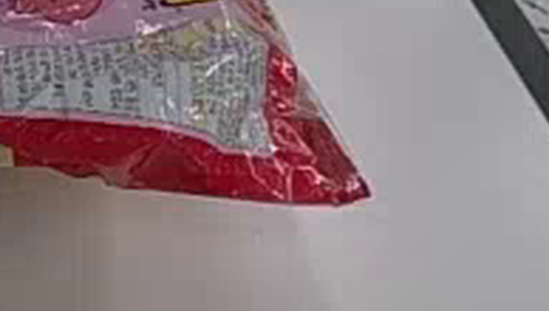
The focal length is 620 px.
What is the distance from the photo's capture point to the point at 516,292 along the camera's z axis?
0.40 m

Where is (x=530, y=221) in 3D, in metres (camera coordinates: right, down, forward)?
(0.169, 0.044, 0.446)

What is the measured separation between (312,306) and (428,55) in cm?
27.2

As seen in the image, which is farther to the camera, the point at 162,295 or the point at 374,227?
the point at 374,227

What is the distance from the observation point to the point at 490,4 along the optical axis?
8.270 ft

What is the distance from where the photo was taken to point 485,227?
418mm

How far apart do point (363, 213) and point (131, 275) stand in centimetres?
15.1

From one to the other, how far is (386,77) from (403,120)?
39mm

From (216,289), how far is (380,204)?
131 millimetres

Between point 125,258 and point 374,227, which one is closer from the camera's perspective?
point 125,258

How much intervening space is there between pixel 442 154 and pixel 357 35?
0.365ft

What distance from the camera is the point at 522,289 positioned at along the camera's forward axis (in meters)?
0.40

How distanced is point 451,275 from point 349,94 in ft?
0.44

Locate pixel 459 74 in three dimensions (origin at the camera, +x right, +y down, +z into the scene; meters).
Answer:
(0.146, -0.066, 0.518)

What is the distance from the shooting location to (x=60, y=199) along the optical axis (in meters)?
0.28

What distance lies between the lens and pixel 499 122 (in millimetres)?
503

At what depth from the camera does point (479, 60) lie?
1.794 ft

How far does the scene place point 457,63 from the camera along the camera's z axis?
52.7 centimetres

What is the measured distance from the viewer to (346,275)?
337 millimetres

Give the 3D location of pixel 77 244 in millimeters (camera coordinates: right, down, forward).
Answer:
(-89, 40, 269)
